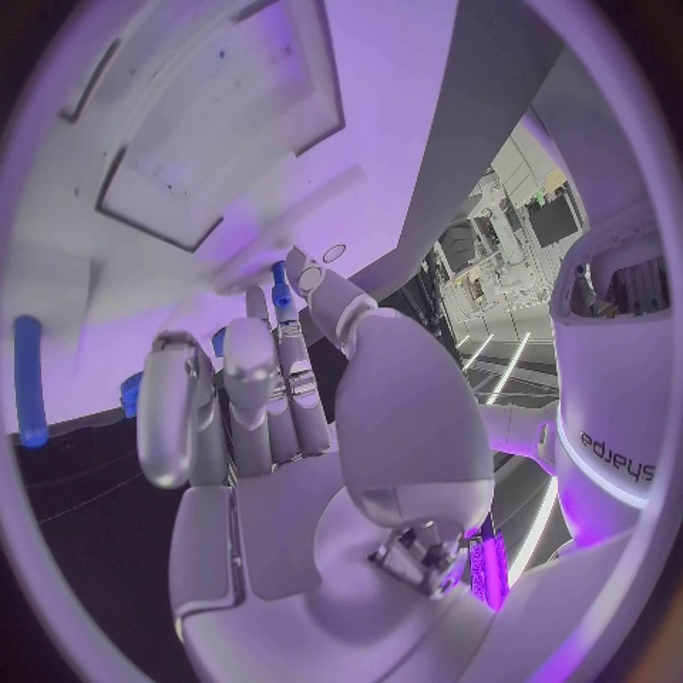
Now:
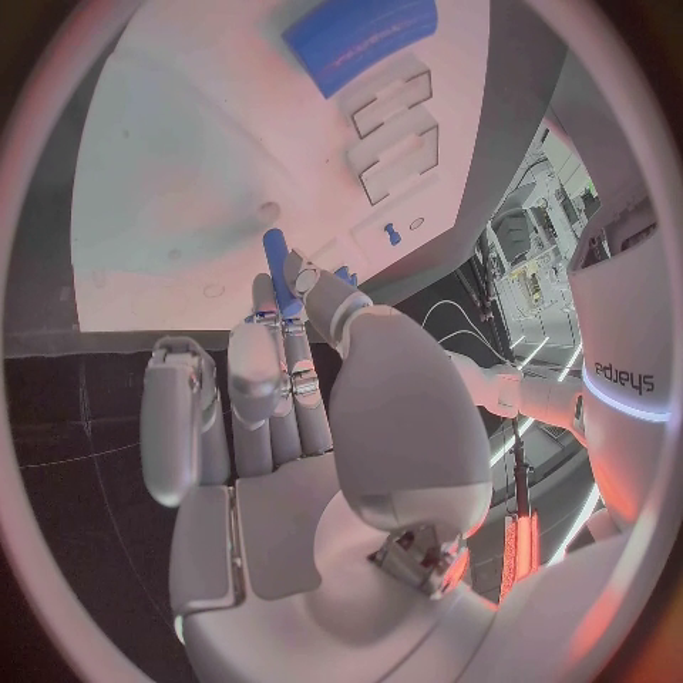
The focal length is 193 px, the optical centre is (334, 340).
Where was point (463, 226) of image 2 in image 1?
[407, 246]
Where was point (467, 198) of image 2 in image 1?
[417, 210]
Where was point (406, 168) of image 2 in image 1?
[253, 145]
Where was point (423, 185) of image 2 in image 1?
[336, 189]
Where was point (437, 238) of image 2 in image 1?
[374, 263]
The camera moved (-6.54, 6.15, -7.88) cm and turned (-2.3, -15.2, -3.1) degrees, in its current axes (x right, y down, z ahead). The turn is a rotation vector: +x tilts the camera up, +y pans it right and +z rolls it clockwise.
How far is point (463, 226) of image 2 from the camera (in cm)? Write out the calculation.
In image 1: (407, 246)
Lens distortion: too large to triangulate
Depth: about 31.2 cm
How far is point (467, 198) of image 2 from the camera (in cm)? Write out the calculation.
In image 1: (417, 210)
Lens distortion: too large to triangulate
Depth: about 22.2 cm
